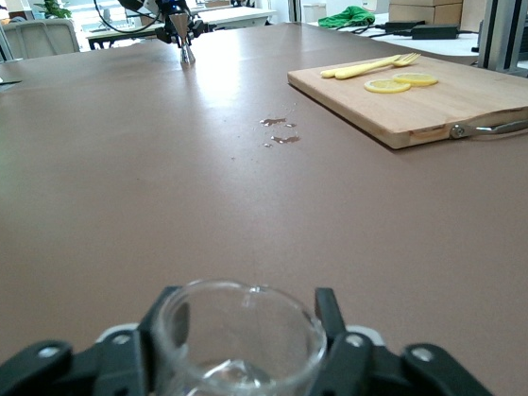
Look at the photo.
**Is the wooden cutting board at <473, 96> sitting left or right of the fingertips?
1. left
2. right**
2

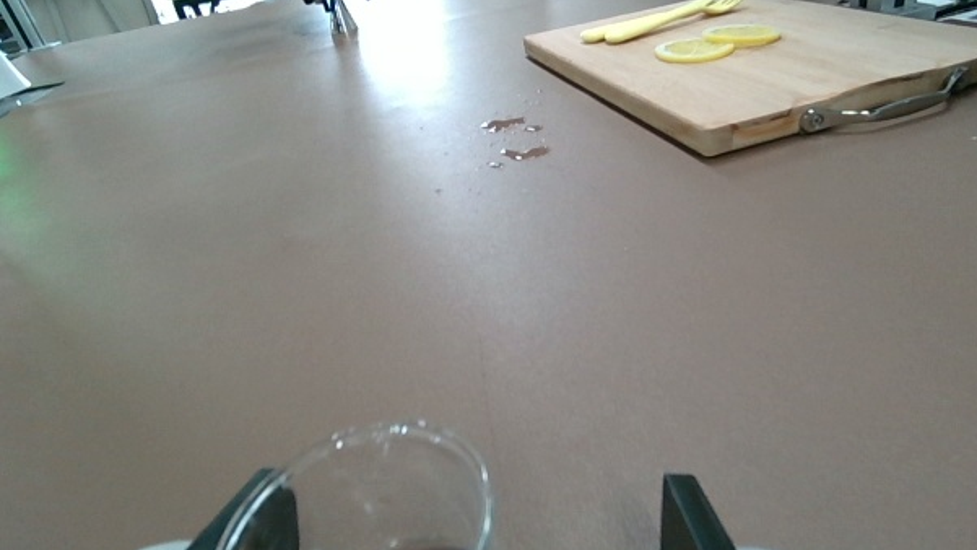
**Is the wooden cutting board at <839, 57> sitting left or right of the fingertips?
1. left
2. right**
2

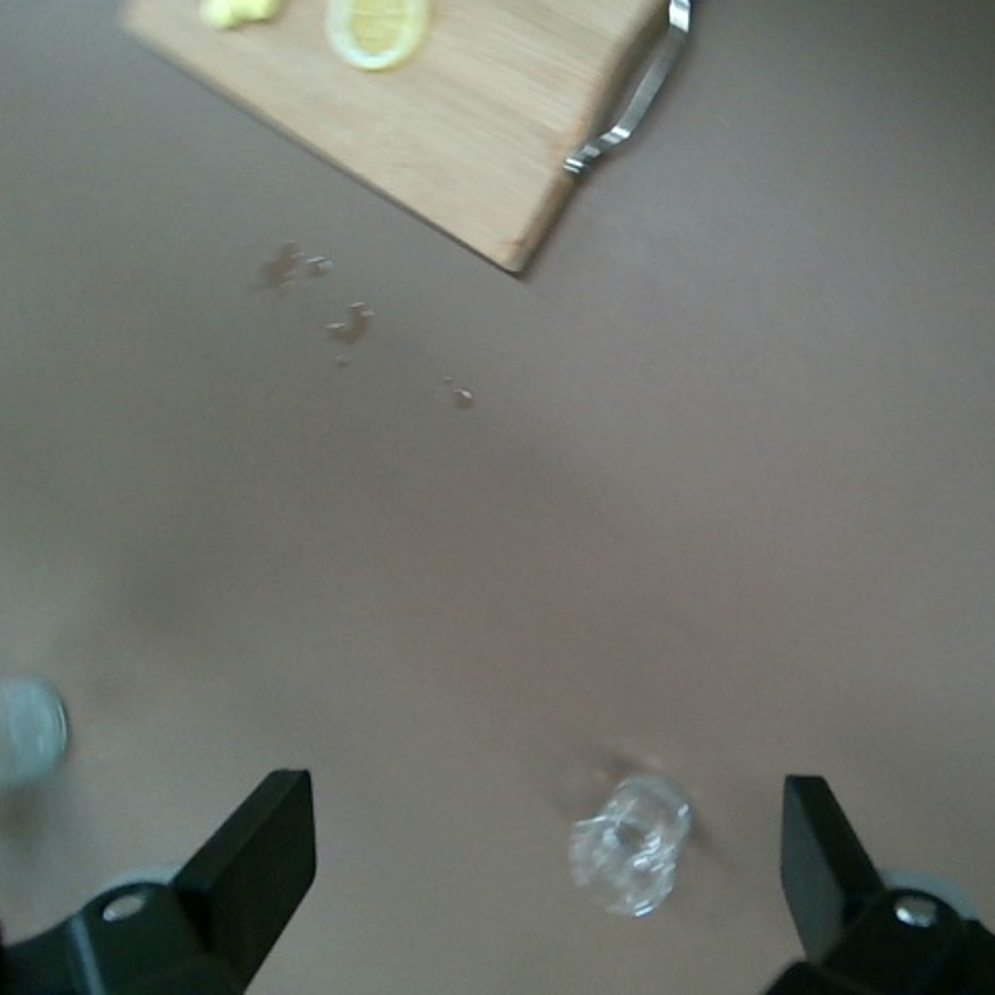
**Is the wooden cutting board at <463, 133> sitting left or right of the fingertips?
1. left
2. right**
1

